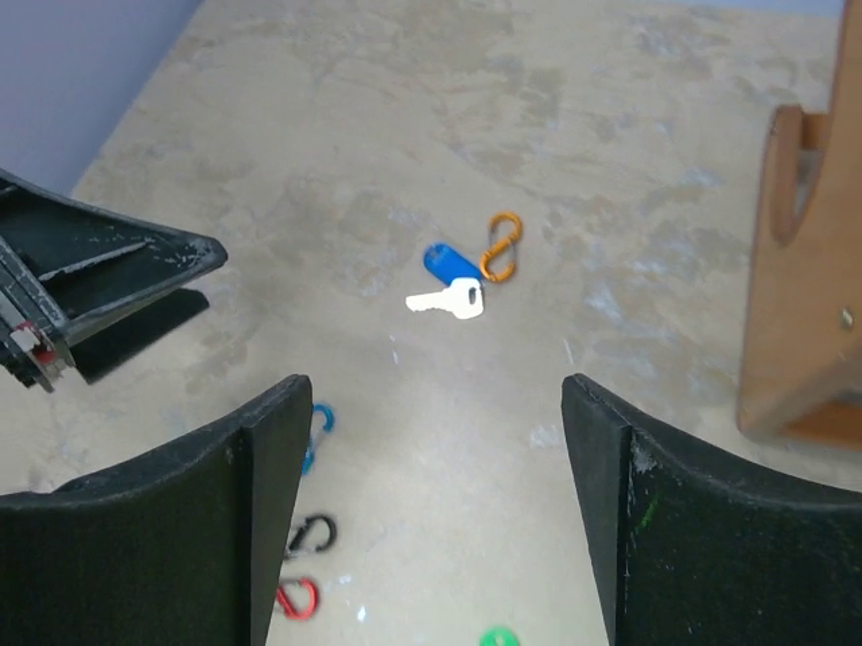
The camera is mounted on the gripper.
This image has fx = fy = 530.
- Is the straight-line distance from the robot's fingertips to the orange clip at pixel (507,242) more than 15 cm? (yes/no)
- yes
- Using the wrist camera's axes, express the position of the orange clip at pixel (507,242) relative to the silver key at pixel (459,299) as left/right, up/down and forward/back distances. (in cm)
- 3.2 cm right, 3.8 cm up and 0.3 cm forward
